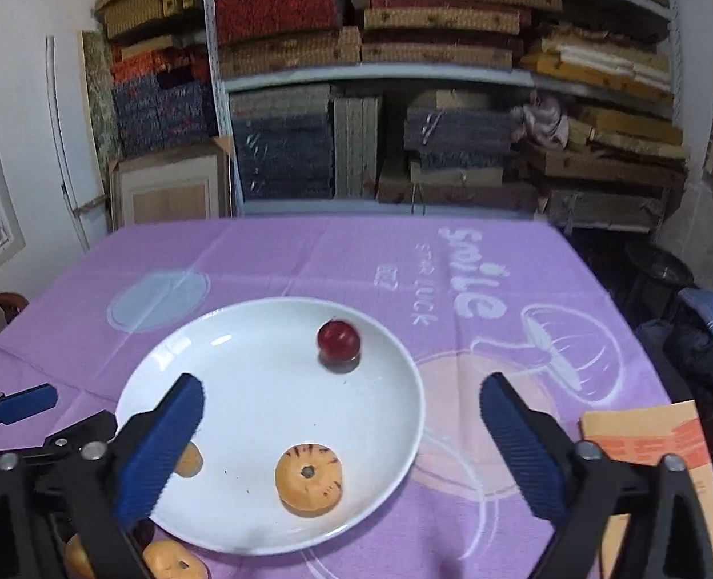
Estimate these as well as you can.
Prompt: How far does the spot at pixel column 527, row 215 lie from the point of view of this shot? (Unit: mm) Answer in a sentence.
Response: The range from the camera to the spot at pixel column 527, row 215 is 1226 millimetres.

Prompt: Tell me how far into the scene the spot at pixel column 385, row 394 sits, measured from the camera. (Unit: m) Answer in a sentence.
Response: The distance between the lens and the spot at pixel column 385, row 394 is 0.279 metres.

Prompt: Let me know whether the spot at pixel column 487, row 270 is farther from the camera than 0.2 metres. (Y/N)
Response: Y

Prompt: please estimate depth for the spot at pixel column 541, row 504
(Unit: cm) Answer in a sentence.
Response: The z-distance from the camera to the spot at pixel column 541, row 504 is 6.5 centimetres.

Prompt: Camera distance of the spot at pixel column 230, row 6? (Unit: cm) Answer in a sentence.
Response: The camera is separated from the spot at pixel column 230, row 6 by 85.2 centimetres.

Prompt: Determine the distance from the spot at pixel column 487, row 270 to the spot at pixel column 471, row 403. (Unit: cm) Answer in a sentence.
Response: The straight-line distance between the spot at pixel column 487, row 270 and the spot at pixel column 471, row 403 is 23.5 centimetres.

